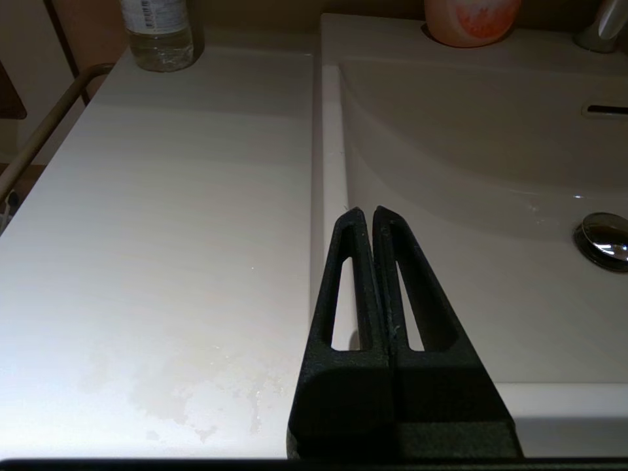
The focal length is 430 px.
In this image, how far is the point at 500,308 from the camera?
361 mm

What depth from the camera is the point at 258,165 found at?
37.9 cm

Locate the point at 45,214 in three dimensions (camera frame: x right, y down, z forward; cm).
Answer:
(-20.2, -1.5, 32.6)

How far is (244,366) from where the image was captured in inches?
9.85

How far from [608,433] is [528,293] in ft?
0.668

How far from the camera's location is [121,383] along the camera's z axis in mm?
240

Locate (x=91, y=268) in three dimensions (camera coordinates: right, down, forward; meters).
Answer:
(-0.152, 0.023, 0.294)

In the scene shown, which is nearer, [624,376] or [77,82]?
[624,376]

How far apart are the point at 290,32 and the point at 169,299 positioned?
1.235 feet

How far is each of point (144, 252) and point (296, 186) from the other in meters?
0.132

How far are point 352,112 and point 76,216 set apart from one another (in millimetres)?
258

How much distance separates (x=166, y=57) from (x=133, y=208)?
218mm

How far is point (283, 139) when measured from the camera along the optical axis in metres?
0.407

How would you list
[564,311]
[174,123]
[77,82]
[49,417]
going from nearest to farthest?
[49,417], [564,311], [174,123], [77,82]

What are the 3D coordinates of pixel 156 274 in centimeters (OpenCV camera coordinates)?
(-10.8, 2.7, 29.5)

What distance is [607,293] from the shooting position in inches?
14.98

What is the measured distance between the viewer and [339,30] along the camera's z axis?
455 millimetres

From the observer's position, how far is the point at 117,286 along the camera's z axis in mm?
286

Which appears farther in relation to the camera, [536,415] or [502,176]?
[502,176]

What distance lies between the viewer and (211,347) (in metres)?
0.258

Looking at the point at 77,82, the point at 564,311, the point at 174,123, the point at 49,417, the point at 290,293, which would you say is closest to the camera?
the point at 49,417

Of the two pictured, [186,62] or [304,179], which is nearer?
[304,179]

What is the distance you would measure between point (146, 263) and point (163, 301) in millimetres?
37
